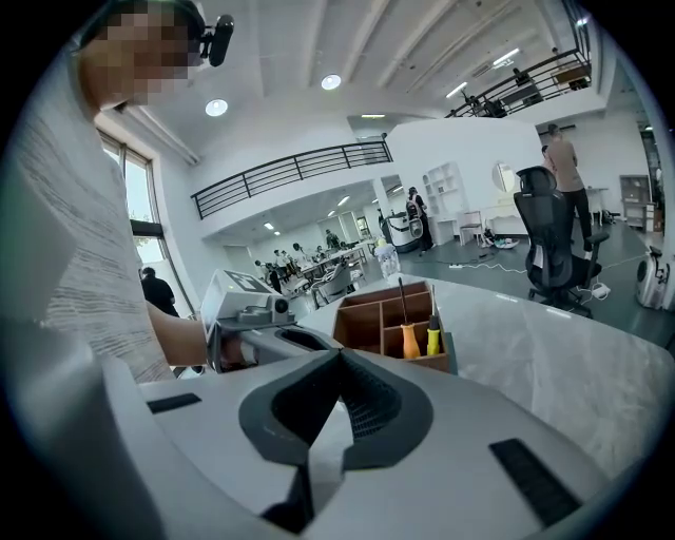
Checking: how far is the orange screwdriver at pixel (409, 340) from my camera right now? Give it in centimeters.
22 cm
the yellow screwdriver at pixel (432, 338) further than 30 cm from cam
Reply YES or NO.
NO
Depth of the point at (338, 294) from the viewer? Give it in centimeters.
169 cm
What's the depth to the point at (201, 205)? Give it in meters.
3.17 m
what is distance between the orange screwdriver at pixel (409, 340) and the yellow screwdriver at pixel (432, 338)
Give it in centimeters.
4 cm
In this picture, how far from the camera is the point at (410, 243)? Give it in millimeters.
3929 mm
